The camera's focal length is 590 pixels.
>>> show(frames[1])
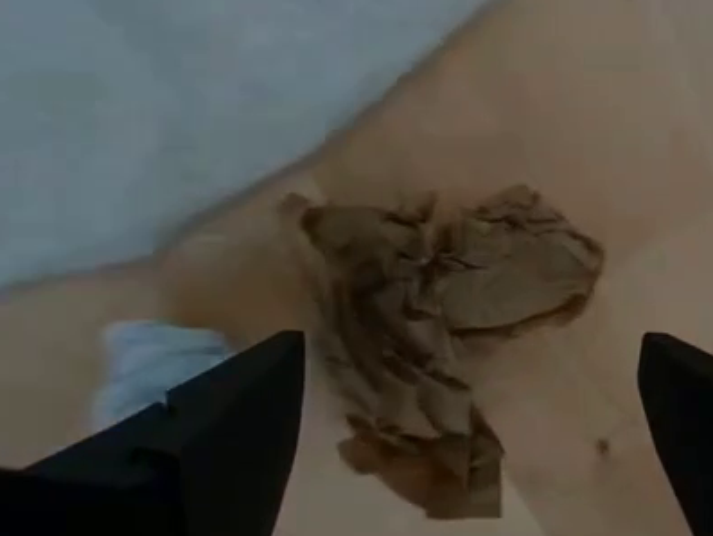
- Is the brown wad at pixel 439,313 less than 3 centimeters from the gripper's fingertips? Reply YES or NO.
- YES
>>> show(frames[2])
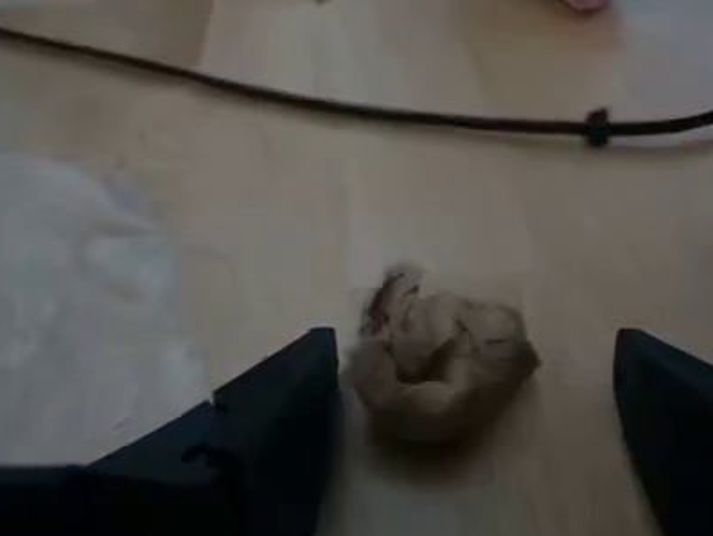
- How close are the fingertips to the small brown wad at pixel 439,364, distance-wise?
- 1.9 centimeters
